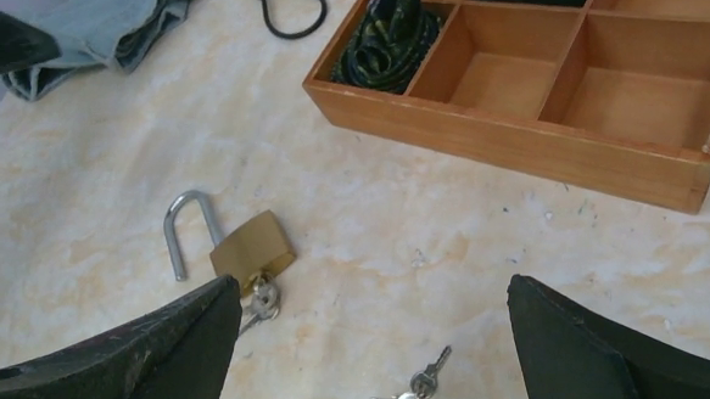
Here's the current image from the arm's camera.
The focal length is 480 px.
If the brass padlock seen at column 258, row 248 were removed, would the number of items to the left of the gripper, from the camera's view, go down? Answer: yes
Suppose a haze effect is added that grows stronger toward the top of the picture; which of the thin silver key seen at column 423, row 382 or the brass padlock looks hazier? Answer: the brass padlock
Is the wooden compartment tray seen at column 610, row 95 neither left of the centre nor in the exact middle of the photo? Answer: yes
Between the claim that the brass padlock is further left than the thin silver key seen at column 423, row 382 and the claim that the thin silver key seen at column 423, row 382 is further left than the brass padlock, which is correct, the second claim or the first claim? Answer: the first claim
Pulling the wooden compartment tray seen at column 610, row 95 toward the side edge of the photo it's farthest from: right or left? Answer: left
